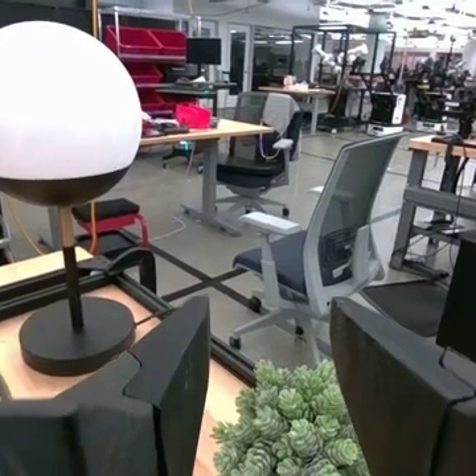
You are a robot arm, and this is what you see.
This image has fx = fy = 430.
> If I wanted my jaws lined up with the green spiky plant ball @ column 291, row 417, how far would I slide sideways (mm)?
From here, 37 millimetres to the right.
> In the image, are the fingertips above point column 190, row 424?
Yes.
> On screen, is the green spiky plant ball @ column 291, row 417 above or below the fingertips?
The green spiky plant ball @ column 291, row 417 appears below the fingertips in the picture.
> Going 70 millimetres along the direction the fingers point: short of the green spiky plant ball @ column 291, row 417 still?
yes
